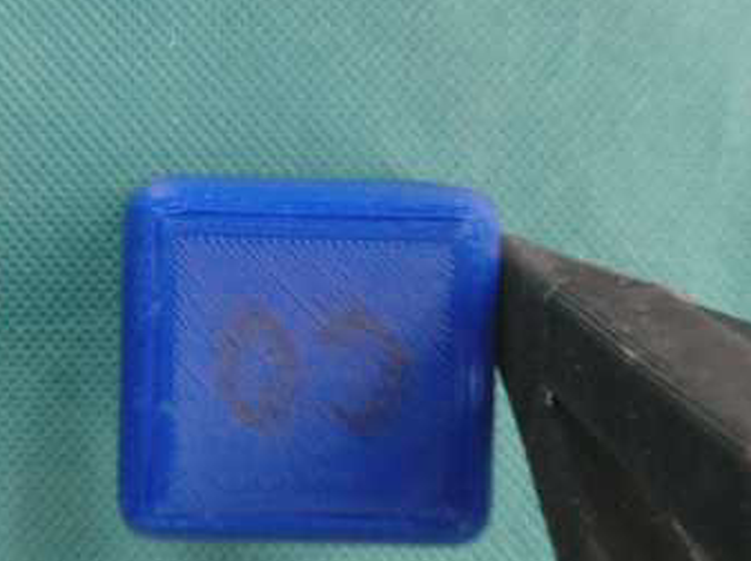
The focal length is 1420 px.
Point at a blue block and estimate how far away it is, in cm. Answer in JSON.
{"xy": [308, 321], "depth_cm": 14.8}
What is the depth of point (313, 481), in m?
0.15
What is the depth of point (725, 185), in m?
0.18
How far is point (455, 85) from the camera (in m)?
0.18
